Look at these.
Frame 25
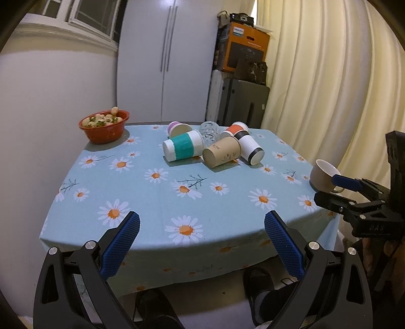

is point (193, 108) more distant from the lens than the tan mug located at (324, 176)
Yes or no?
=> yes
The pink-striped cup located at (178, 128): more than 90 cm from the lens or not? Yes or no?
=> no
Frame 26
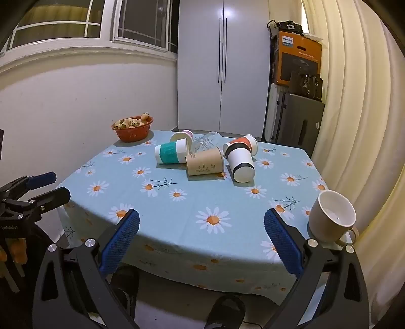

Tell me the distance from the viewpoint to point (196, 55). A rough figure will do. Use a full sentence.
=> Point (196, 55) sits 135 cm from the camera.
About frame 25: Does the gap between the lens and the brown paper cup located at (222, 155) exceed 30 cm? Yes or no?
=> yes
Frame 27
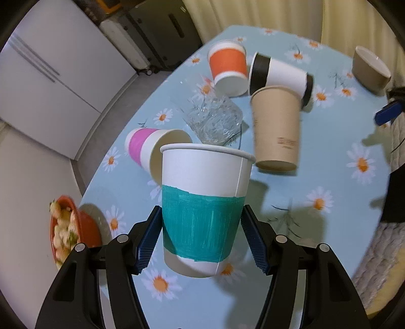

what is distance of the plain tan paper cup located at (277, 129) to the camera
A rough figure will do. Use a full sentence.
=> From the viewpoint of this photo, the plain tan paper cup located at (277, 129) is 15 cm away.
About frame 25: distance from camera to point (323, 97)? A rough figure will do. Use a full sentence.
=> Seen from the camera, point (323, 97) lies at a depth of 74 cm.
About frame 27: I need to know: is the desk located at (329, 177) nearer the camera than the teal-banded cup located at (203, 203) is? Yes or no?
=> no
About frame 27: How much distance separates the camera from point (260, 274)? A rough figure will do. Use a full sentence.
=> From where the picture was taken, point (260, 274) is about 15 cm away.
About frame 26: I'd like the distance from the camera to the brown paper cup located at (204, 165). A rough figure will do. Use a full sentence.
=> Along the camera's viewing axis, the brown paper cup located at (204, 165) is 37 cm out.
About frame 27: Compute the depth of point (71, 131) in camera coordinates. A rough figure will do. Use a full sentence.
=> Point (71, 131) is at a depth of 95 cm.
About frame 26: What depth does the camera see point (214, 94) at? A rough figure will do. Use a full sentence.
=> The depth of point (214, 94) is 156 cm.
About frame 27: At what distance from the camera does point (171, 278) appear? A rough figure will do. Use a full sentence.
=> The distance from the camera to point (171, 278) is 18 cm.
